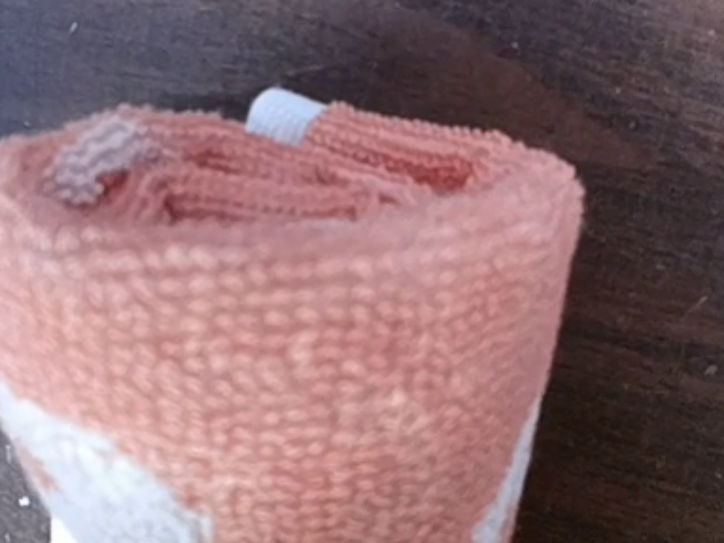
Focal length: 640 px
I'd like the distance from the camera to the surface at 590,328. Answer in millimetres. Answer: The distance between the lens and the surface at 590,328 is 89 millimetres.
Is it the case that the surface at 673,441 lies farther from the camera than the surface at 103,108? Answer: no
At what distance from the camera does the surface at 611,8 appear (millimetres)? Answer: The distance between the camera and the surface at 611,8 comes out to 81 millimetres.
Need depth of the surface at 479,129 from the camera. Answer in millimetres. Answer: From the viewpoint of this photo, the surface at 479,129 is 90 millimetres away.
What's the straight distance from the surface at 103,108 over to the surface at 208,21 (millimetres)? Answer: Measured point to point, the surface at 103,108 and the surface at 208,21 are 29 millimetres apart.
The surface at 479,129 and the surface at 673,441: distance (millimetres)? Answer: In the real scene, the surface at 479,129 and the surface at 673,441 are separated by 55 millimetres, point to point.
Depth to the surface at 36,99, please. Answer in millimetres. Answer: From the lens, the surface at 36,99 is about 122 millimetres away.
